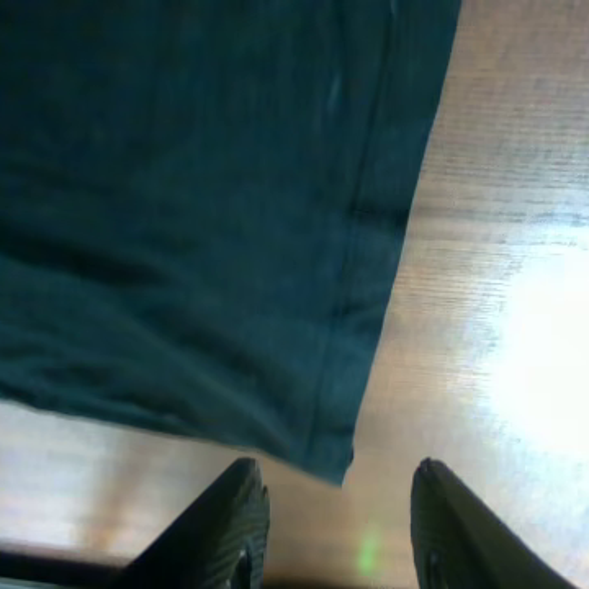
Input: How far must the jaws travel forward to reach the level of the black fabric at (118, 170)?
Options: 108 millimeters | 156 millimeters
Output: 156 millimeters
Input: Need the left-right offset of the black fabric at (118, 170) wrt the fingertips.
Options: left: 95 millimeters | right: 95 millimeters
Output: left: 95 millimeters
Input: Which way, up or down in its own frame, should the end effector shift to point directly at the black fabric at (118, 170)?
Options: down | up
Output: up
